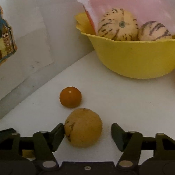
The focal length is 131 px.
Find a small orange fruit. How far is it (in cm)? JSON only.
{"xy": [70, 97], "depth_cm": 18.5}
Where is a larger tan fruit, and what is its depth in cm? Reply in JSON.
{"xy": [84, 127], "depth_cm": 13.6}
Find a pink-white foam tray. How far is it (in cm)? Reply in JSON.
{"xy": [139, 0], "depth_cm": 15.0}
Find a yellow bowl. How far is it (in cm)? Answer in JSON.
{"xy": [137, 58], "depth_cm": 15.2}
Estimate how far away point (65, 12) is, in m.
0.20
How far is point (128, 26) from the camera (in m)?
0.13
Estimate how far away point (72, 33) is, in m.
0.23
